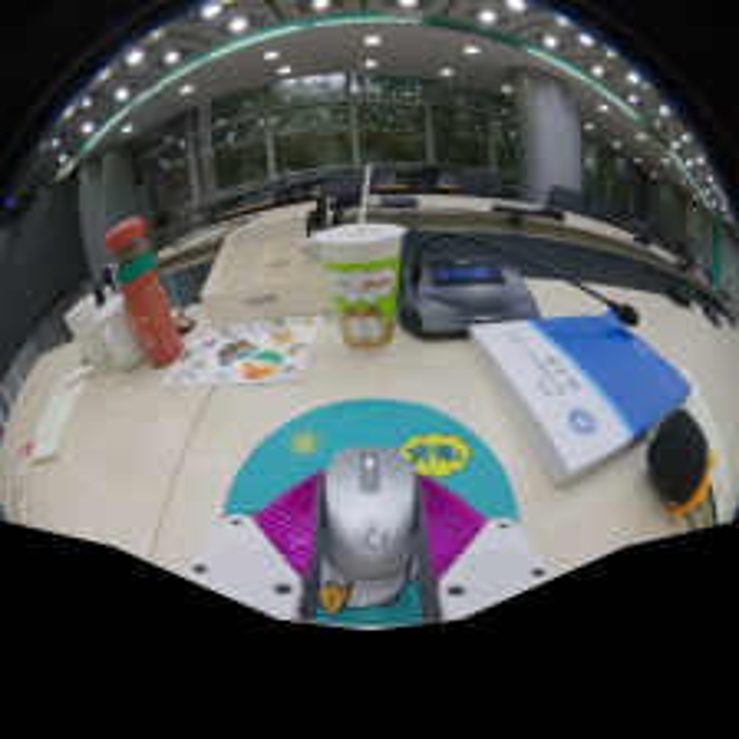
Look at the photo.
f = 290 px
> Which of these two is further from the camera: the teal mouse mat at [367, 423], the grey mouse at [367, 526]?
The teal mouse mat
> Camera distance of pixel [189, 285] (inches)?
About 64.4 in
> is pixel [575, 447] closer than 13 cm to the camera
No
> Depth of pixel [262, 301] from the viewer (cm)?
About 40.2 cm
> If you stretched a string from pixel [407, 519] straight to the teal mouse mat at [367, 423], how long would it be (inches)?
About 5.1 in
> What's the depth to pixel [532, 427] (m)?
About 0.216 m
